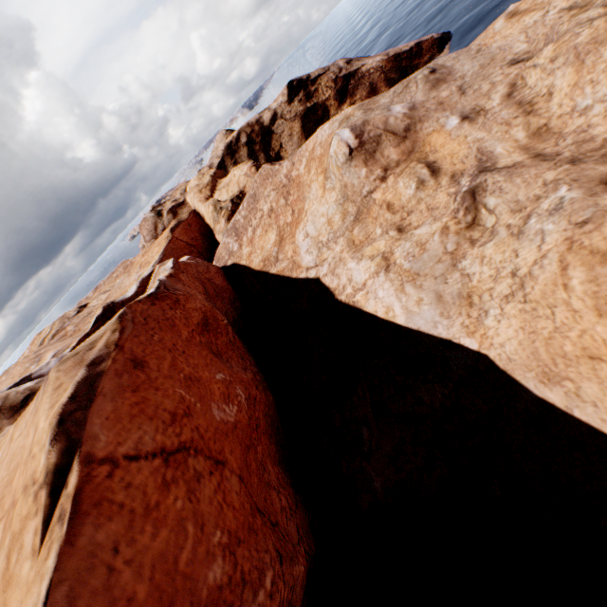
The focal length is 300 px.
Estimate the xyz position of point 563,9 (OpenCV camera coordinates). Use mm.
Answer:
(10662, -12022, 12430)

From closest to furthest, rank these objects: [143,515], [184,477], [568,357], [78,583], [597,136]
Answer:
[78,583] < [143,515] < [184,477] < [568,357] < [597,136]

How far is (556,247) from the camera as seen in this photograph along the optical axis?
27.2 feet

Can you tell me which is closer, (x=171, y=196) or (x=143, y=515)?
(x=143, y=515)

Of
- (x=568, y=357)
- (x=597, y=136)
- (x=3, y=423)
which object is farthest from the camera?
(x=3, y=423)

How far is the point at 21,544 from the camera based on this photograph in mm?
4398

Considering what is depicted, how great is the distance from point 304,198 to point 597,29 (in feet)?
46.5

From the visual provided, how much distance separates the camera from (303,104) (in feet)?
139

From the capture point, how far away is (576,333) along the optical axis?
7629 millimetres

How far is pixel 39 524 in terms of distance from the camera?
14.4 ft

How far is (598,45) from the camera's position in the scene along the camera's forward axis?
10.4 meters

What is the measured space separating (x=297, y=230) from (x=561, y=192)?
13867 millimetres

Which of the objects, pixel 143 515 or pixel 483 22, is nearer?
pixel 143 515

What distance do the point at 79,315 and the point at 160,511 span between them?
40267 millimetres

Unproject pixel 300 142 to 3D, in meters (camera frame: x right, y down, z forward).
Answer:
(-0.48, -23.22, 43.84)

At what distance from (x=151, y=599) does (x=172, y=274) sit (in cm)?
1306

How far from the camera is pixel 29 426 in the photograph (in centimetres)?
666

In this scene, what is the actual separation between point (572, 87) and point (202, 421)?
53.5 ft

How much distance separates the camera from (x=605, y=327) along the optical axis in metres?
7.21

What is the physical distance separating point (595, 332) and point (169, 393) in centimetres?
1027

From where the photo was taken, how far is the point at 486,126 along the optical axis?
12719 mm

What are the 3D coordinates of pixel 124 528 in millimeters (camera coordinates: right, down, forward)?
(-2619, 3299, 4445)

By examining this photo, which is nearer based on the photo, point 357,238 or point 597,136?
point 597,136
